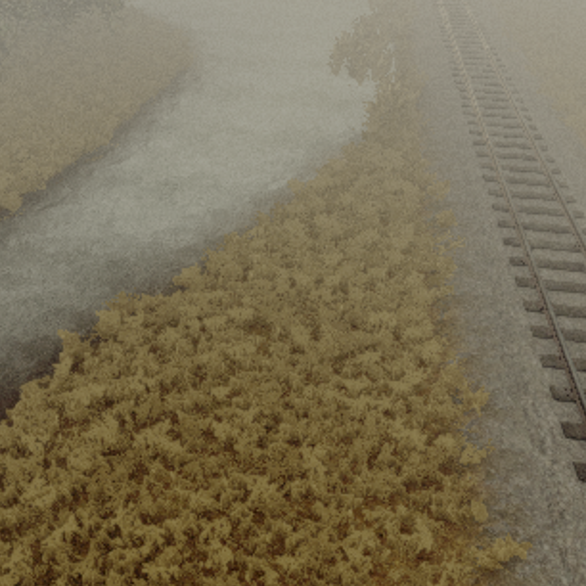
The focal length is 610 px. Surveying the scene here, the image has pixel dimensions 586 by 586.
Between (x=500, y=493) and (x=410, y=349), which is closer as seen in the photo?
(x=500, y=493)

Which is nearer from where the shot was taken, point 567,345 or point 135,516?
point 135,516

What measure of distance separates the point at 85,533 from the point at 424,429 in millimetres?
6784

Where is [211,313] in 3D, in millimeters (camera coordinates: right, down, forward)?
(-2101, 523, 15218)

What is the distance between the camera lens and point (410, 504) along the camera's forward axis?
444 inches

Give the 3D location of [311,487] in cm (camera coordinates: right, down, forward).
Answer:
(28, 359, 1128)

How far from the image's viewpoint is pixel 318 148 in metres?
24.6

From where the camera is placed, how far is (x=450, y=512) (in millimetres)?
10889

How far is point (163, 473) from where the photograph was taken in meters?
11.3

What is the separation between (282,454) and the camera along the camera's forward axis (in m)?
11.5

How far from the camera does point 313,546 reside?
1014 centimetres

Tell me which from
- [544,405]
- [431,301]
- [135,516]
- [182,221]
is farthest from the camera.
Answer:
[182,221]

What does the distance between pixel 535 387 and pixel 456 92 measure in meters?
18.3

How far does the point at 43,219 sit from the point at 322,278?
9165 mm

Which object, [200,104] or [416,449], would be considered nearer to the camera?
[416,449]

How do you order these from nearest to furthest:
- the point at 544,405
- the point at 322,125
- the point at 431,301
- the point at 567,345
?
the point at 544,405
the point at 567,345
the point at 431,301
the point at 322,125

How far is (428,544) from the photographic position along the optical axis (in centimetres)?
1025

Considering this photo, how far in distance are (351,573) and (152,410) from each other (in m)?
4.98

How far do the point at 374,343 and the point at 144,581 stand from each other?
305 inches

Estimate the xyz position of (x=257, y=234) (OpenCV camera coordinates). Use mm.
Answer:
(-1179, -1750, 18839)

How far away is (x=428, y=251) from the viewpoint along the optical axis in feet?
59.1

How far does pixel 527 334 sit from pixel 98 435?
9749 mm

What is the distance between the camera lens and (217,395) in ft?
42.1
